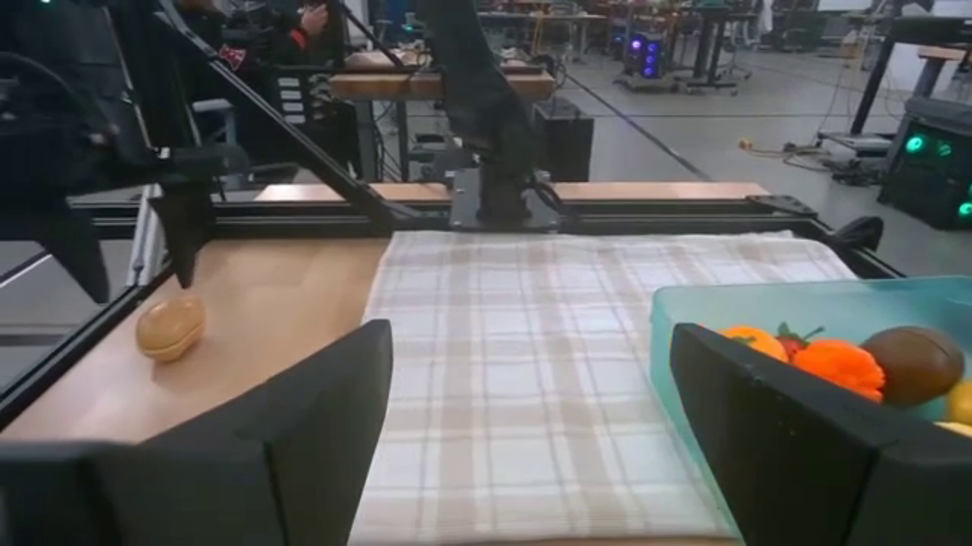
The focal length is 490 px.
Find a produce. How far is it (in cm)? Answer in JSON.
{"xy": [919, 357], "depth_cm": 31.9}
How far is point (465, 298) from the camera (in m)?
0.458
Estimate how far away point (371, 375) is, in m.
0.089
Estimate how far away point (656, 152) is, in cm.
364.6
